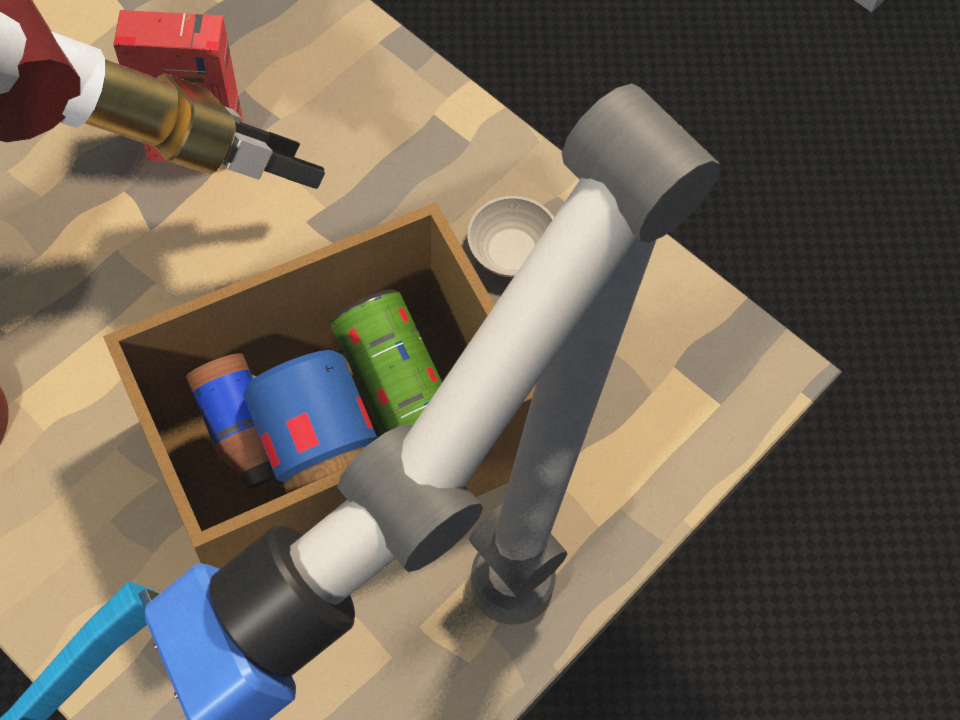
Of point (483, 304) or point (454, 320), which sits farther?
point (454, 320)

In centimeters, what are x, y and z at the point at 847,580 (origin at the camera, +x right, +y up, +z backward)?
(50.9, -30.5, -205.4)

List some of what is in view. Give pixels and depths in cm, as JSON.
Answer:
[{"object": "bowl", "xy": [507, 232], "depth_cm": 145.2}, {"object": "bottle", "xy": [231, 417], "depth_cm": 122.2}]

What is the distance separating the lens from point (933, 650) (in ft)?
6.606

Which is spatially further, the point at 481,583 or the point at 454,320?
the point at 454,320

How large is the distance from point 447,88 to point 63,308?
0.447 metres

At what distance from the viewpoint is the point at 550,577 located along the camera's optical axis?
1.264m

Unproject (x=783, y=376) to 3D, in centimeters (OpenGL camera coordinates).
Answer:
(28.6, -1.6, -139.5)

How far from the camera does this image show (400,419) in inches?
48.75

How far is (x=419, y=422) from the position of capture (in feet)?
2.627

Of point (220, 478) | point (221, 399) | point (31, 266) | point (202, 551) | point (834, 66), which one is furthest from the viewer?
point (834, 66)

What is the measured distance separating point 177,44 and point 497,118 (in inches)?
13.79

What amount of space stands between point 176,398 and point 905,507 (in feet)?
3.881

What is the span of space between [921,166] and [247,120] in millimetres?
1275

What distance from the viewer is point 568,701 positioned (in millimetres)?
1967

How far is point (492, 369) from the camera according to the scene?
775 millimetres

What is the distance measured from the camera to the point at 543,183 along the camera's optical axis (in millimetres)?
1483

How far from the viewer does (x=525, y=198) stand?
1438 millimetres
